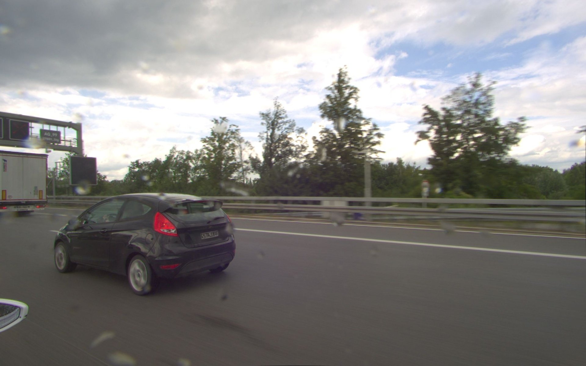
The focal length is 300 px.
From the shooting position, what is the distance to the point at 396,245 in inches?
326

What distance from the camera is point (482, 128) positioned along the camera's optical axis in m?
27.7

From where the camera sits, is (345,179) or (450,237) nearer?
(450,237)

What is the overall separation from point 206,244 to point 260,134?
39972mm

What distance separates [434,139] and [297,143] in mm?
24450

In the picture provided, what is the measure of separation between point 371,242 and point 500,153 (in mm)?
25857

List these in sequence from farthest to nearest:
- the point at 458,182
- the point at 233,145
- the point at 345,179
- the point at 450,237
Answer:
the point at 233,145 → the point at 345,179 → the point at 458,182 → the point at 450,237

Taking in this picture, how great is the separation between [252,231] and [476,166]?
94.7ft

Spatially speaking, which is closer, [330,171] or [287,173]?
[287,173]

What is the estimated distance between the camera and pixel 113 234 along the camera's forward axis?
4670 mm

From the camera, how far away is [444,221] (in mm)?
12936

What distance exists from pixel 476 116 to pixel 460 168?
527cm

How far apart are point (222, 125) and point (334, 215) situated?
2787cm

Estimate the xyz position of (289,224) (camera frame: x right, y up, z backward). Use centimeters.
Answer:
(-19, -159, -1368)

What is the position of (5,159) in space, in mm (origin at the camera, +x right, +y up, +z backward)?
(-16916, 1621, -17581)

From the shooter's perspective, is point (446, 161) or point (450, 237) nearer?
point (450, 237)

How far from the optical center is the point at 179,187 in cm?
4170

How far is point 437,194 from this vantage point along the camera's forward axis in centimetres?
2451

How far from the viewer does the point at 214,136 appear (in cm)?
3962

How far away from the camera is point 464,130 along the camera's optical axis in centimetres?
2832

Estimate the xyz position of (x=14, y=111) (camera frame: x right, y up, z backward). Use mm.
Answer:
(-26604, 7045, -28597)

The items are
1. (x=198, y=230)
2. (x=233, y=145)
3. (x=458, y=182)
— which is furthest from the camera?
(x=233, y=145)

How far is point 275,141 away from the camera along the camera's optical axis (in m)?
46.1
